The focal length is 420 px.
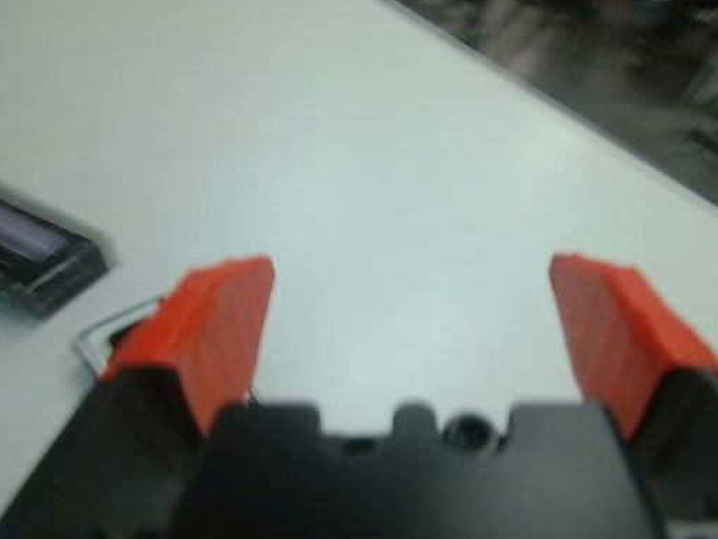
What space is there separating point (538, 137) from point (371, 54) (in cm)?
24.8

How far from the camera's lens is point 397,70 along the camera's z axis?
0.58 metres

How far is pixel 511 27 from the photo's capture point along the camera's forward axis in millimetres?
2648

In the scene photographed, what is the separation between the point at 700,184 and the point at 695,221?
6.740ft

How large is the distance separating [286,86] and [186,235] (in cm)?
25.0

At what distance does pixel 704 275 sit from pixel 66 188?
1.830ft

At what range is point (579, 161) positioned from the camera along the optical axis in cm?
50.7

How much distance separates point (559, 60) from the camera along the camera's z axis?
2710 mm

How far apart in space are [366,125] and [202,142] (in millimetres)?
165

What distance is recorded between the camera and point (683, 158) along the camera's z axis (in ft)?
7.04

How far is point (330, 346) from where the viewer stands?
0.27 metres

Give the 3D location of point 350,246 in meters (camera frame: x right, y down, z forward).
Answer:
(-0.006, -0.017, 0.332)

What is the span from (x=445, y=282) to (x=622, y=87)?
3.11 meters

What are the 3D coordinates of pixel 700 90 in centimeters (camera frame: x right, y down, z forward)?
(233.1, -123.6, 273.1)

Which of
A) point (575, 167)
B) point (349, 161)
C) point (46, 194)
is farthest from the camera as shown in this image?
point (575, 167)

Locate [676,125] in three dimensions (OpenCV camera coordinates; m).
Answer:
(1.928, -0.881, 2.441)

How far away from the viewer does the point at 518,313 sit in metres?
0.31

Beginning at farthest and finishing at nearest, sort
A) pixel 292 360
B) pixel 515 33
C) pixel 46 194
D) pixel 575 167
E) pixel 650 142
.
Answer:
1. pixel 515 33
2. pixel 650 142
3. pixel 575 167
4. pixel 46 194
5. pixel 292 360

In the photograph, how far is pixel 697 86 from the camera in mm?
2740

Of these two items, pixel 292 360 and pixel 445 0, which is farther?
pixel 445 0

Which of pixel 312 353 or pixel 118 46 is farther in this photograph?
pixel 118 46

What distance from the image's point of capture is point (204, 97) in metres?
0.44

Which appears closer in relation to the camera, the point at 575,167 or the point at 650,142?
the point at 575,167
